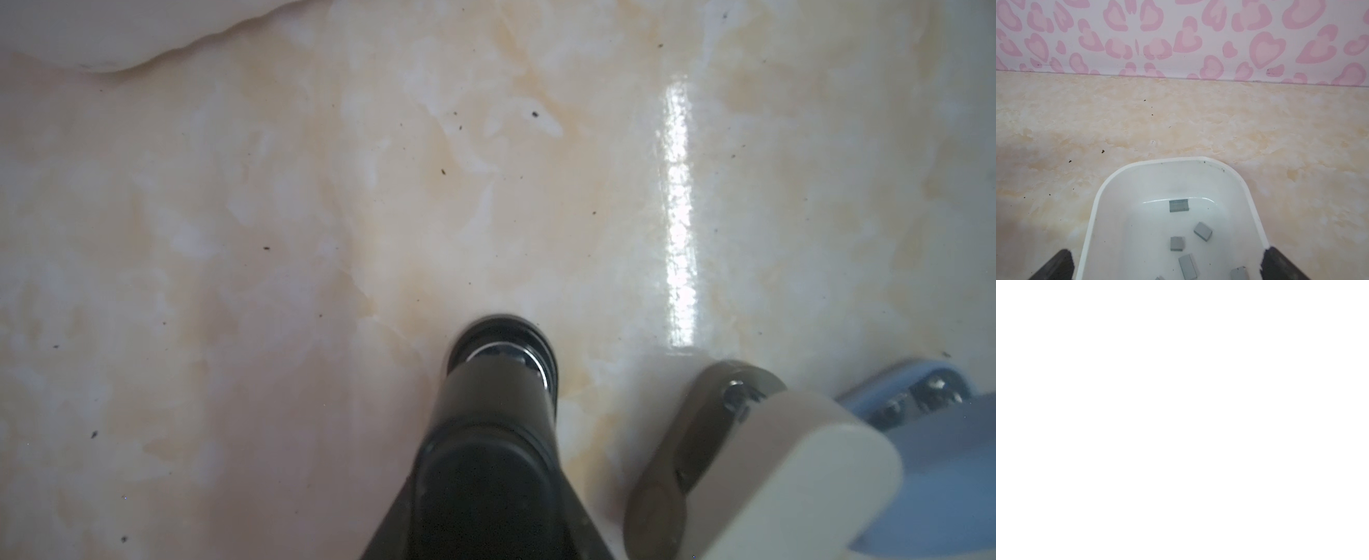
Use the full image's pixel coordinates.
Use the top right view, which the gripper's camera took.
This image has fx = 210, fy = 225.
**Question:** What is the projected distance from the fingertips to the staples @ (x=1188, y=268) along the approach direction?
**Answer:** Approximately 3.1 in

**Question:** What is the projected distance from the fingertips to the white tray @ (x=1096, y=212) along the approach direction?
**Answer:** Approximately 3.7 in

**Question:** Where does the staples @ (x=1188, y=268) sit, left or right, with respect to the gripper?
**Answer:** Right

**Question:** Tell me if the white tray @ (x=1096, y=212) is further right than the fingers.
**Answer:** No

